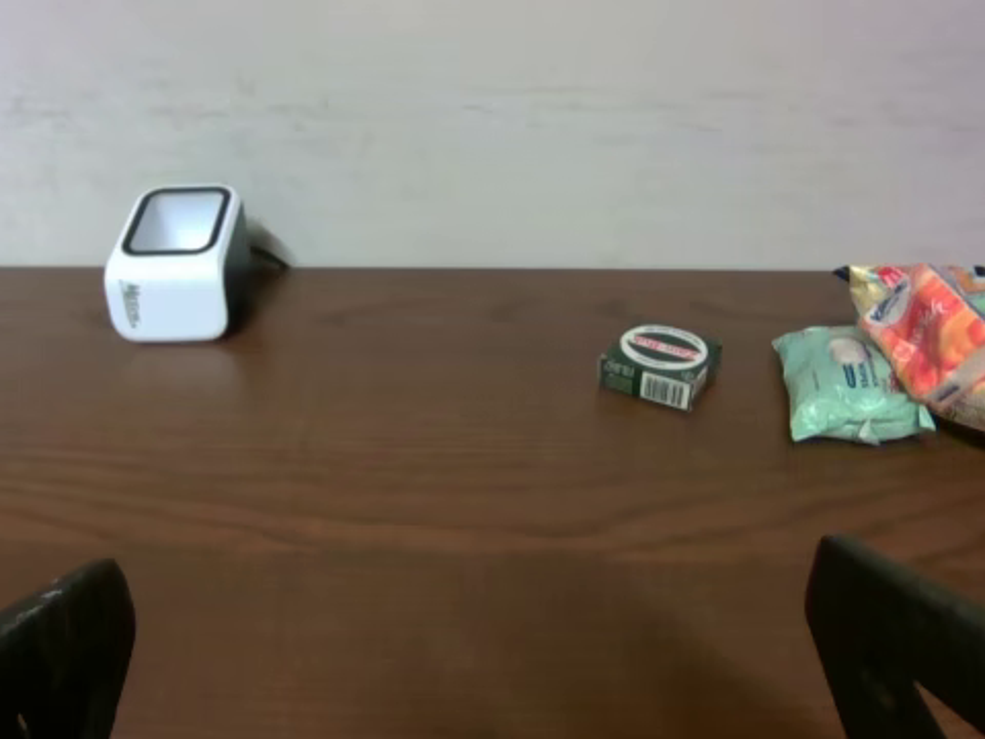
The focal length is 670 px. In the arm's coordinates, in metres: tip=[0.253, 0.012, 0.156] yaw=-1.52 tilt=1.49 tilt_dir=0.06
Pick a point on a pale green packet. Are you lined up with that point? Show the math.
Pale green packet: at (850, 403)
Going straight down, the gripper lands: below the picture
Error right in the picture ≈ 0.220 m
Error up in the picture ≈ 0.255 m
Picture right, in the arm's axes = (cos(yaw), sin(yaw)) = (cos(-1.52), sin(-1.52)) = (0.051, -0.999)
Picture up, in the arm's axes = (-sin(yaw), cos(yaw)) = (0.999, 0.051)
Move = error right · picture right + error up · picture up = 0.220 · (0.051, -0.999) + 0.255 · (0.999, 0.051) = (0.266, -0.207) m
New position = tip + move = (0.253, 0.012) + (0.266, -0.207) = (0.519, -0.195) m
Distance to move = √(0.266² + (-0.207)²) = 0.337 m
Lined up (within 0.02 m)? 0.337 ≥ 0.02, so no
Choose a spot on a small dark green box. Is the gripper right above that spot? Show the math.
Small dark green box: at (657, 366)
Going straight down, the gripper lands: below the picture
Error right in the picture ≈ 0.125 m
Error up in the picture ≈ 0.308 m
Picture right, in the arm's axes = (cos(yaw), sin(yaw)) = (cos(-1.52), sin(-1.52)) = (0.051, -0.999)
Picture up, in the arm's axes = (-sin(yaw), cos(yaw)) = (0.999, 0.051)
Move = error right · picture right + error up · picture up = 0.125 · (0.051, -0.999) + 0.308 · (0.999, 0.051) = (0.314, -0.109) m
New position = tip + move = (0.253, 0.012) + (0.314, -0.109) = (0.567, -0.097) m
Distance to move = √(0.314² + (-0.109)²) = 0.332 m
Lined up (within 0.02 m)? 0.332 ≥ 0.02, so no
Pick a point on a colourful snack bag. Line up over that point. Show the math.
Colourful snack bag: at (944, 347)
Going straight down, the gripper lands: below the picture
Error right in the picture ≈ 0.262 m
Error up in the picture ≈ 0.255 m
Picture right, in the arm's axes = (cos(yaw), sin(yaw)) = (cos(-1.52), sin(-1.52)) = (0.051, -0.999)
Picture up, in the arm's axes = (-sin(yaw), cos(yaw)) = (0.999, 0.051)
Move = error right · picture right + error up · picture up = 0.262 · (0.051, -0.999) + 0.255 · (0.999, 0.051) = (0.268, -0.249) m
New position = tip + move = (0.253, 0.012) + (0.268, -0.249) = (0.521, -0.237) m
Distance to move = √(0.268² + (-0.249)²) = 0.366 m
Lined up already (within 0.02 m)? 0.366 ≥ 0.02, so no
